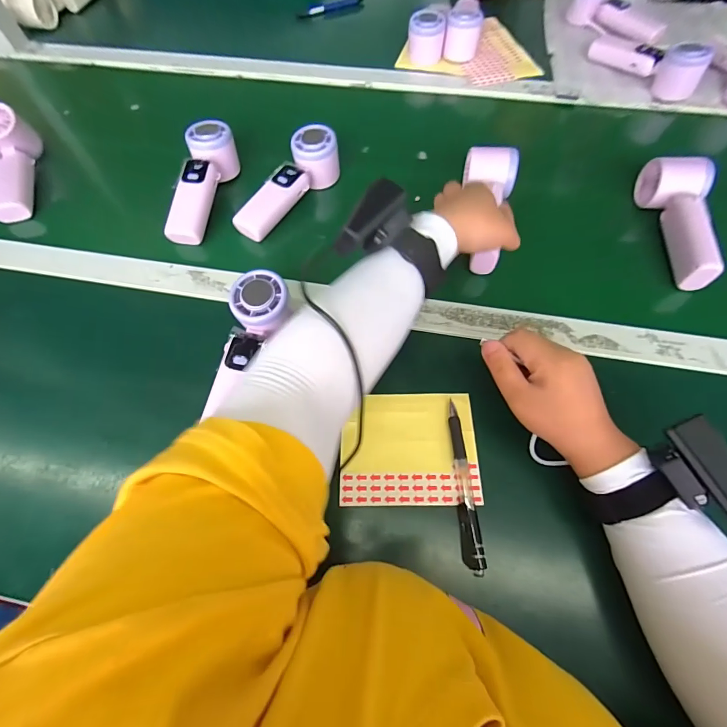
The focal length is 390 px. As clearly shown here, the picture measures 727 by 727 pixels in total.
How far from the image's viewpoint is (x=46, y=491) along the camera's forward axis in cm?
34.9

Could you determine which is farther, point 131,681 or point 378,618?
point 378,618

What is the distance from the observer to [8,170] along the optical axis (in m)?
0.509

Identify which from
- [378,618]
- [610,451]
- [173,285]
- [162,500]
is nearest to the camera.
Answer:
[162,500]

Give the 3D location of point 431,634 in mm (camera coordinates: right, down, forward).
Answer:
(36, 146, 211)

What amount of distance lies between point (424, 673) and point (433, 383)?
336mm

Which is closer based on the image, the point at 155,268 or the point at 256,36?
the point at 155,268

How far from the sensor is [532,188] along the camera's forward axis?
87.5cm

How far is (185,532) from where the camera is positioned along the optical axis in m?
0.151

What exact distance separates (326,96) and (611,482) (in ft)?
2.230

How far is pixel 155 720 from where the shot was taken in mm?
105

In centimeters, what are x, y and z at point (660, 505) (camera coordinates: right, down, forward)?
(20.3, 9.7, 26.7)

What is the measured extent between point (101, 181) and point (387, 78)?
2.381 feet

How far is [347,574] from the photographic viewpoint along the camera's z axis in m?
0.235

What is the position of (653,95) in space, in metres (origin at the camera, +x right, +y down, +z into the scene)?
(0.439, -0.407, 0.583)

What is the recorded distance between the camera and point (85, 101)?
777 millimetres

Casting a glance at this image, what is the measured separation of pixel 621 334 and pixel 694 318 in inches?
16.91

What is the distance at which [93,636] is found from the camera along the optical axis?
113mm

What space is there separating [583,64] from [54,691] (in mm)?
880

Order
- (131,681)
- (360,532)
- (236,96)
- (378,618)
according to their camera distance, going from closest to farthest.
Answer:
(131,681)
(378,618)
(360,532)
(236,96)

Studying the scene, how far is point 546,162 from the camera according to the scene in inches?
32.58

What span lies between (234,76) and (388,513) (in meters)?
0.732

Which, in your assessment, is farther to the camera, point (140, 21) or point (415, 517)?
point (140, 21)
